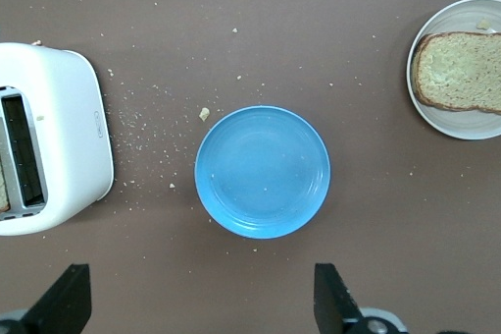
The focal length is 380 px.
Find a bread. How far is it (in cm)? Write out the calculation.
Location: (463, 70)
Edge pixels: (460, 110), (467, 32)
Size in the image = sqrt((467 - 460)**2 + (110 - 32)**2) = 78 px
Physical size ~ 10.9 cm
Depth = focal length * physical size / size in the image = 380 * 10.9 / 78 = 53.1 cm
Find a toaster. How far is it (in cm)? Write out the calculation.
Location: (38, 91)
Edge pixels: (6, 44), (52, 226)
Size in the image = sqrt((52 - 6)**2 + (226 - 44)**2) = 188 px
Physical size ~ 21.1 cm
Depth = focal length * physical size / size in the image = 380 * 21.1 / 188 = 42.6 cm
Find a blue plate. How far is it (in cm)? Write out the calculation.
Location: (262, 170)
Edge pixels: (195, 172), (329, 172)
Size in the image = 329 - 195 = 134 px
Physical size ~ 19.7 cm
Depth = focal length * physical size / size in the image = 380 * 19.7 / 134 = 55.9 cm
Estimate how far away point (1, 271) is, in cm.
61.4
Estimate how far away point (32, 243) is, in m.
0.607
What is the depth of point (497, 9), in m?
0.532
